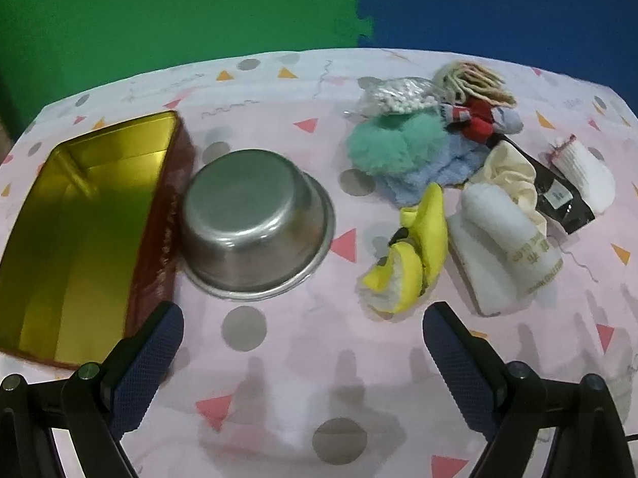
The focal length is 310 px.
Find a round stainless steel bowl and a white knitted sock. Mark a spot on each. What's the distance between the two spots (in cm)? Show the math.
Round stainless steel bowl: at (258, 223), depth ≈ 19.8 cm
White knitted sock: at (569, 164), depth ≈ 22.8 cm
Gap across the image ≈ 30.1 cm
Depth gap = 22.8 - 19.8 = 3.0 cm
Straight-line distance = sqrt(gap across the image^2 + depth gap^2) = sqrt(30.1^2 + 3.0^2) = 30.2 cm
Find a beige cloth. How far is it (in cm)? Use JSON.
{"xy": [506, 169], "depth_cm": 20.7}
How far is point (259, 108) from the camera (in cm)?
33.7
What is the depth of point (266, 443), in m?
0.151
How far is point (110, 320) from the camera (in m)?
0.203
